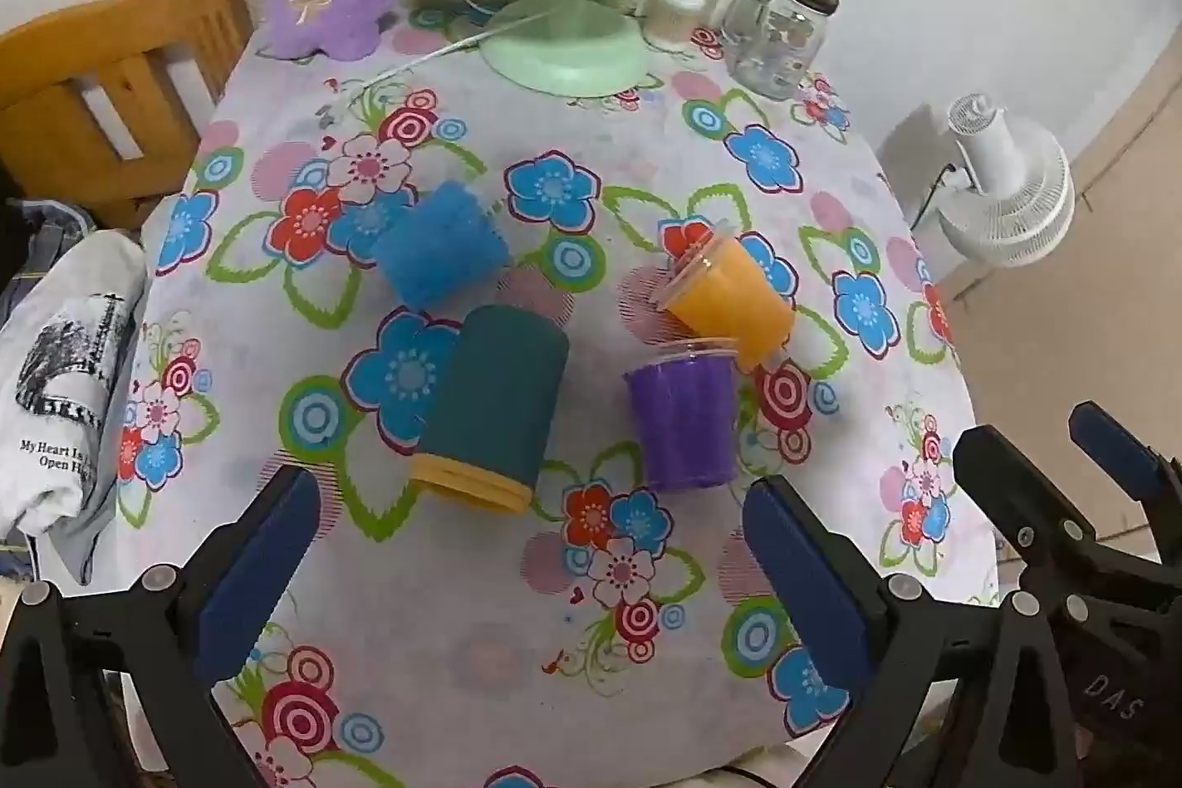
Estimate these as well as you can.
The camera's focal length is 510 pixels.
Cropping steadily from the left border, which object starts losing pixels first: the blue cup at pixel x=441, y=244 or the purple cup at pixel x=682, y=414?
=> The blue cup.
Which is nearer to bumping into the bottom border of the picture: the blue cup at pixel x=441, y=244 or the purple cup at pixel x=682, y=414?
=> The purple cup.
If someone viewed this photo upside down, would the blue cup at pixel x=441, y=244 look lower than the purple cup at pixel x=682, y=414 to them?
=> Yes.
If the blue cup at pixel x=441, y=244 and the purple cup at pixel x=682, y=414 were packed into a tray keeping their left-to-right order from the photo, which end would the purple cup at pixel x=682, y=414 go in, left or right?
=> Right.
